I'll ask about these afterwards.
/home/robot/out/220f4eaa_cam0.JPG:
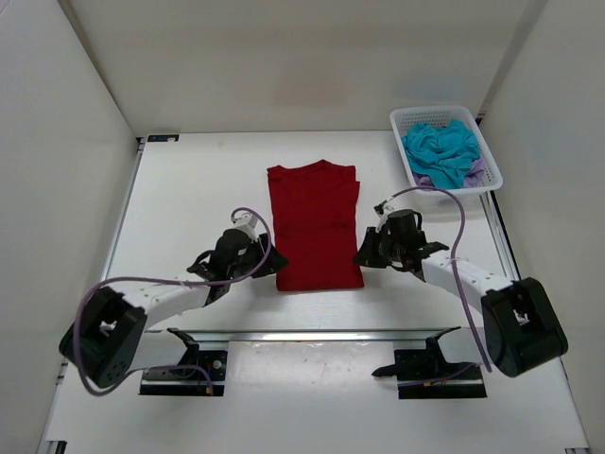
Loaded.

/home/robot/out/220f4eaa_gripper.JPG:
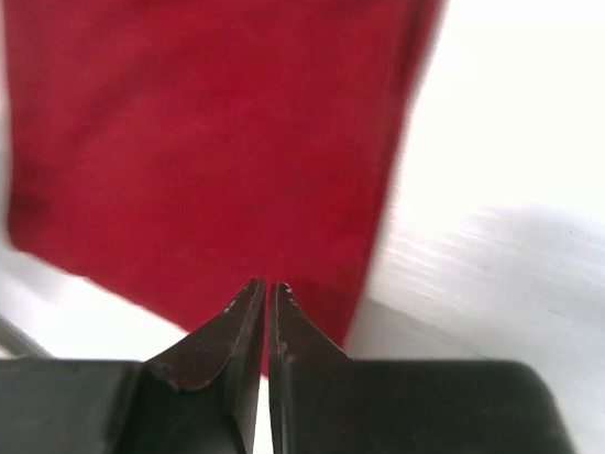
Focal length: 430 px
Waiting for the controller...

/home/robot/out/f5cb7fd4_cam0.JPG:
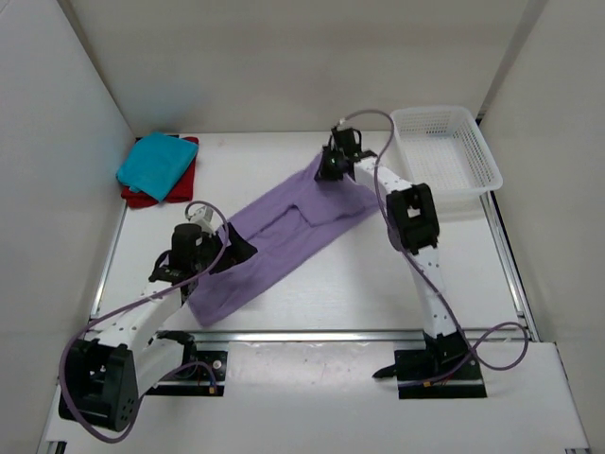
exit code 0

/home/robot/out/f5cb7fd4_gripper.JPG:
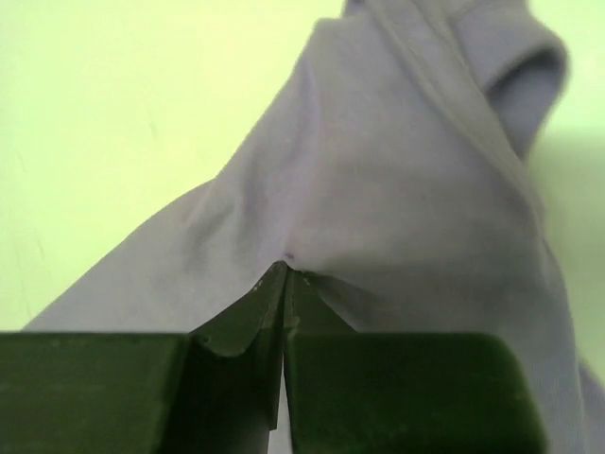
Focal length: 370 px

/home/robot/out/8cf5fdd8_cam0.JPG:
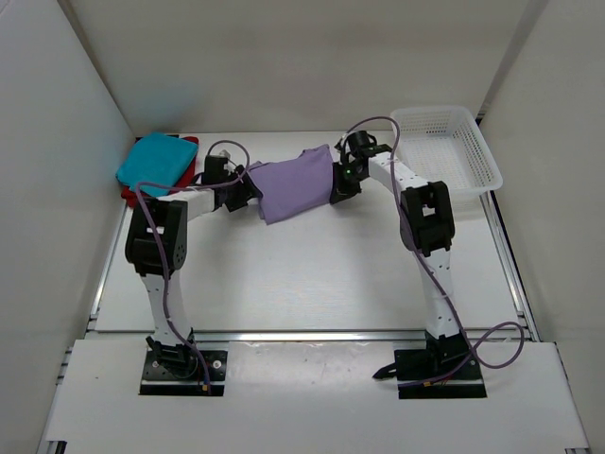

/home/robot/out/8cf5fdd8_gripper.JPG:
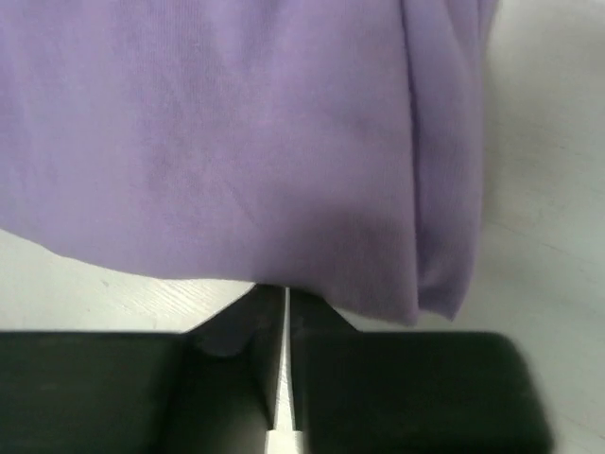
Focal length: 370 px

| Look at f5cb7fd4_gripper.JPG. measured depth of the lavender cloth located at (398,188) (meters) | 0.119 |
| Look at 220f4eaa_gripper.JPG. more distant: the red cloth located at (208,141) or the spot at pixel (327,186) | red cloth located at (208,141) |
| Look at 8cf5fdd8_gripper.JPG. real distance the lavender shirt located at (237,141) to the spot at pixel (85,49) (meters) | 0.074 |
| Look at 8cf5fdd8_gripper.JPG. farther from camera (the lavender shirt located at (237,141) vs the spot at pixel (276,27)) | lavender shirt located at (237,141) |
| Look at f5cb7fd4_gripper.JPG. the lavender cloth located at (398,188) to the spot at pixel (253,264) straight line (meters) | 0.070 |
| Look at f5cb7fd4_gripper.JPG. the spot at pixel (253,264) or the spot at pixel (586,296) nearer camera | spot at pixel (586,296) |
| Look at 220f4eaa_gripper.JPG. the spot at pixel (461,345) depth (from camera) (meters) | 0.162 |
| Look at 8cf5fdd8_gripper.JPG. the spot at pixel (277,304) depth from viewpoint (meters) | 0.103 |
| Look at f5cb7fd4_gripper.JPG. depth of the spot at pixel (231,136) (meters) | 0.151 |
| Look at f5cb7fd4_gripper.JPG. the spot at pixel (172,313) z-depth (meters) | 0.189 |
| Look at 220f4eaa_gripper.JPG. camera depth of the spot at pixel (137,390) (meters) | 0.040 |
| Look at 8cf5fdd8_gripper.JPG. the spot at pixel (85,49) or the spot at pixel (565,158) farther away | spot at pixel (85,49) |
